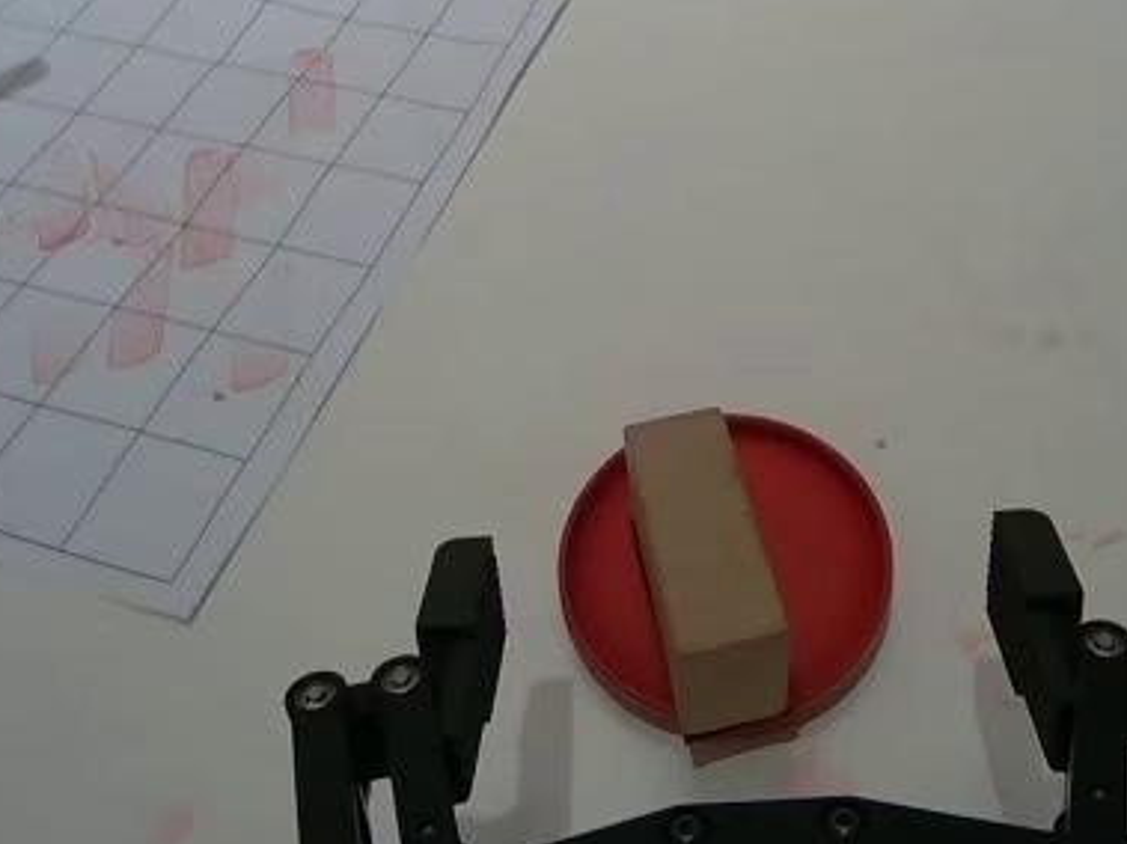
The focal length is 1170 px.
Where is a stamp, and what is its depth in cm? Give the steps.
Location: (709, 560)
Endpoints: (678, 417), (742, 722)
Size in pixels = √((742 - 678)² + (722 - 417)²) = 312 px
Actual size ≈ 5.4 cm
Depth = focal length × actual size / size in pixels = 1170 × 5.4 / 312 = 20.2 cm
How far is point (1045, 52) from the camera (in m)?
0.33
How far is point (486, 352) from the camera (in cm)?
26.7
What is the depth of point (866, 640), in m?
0.22
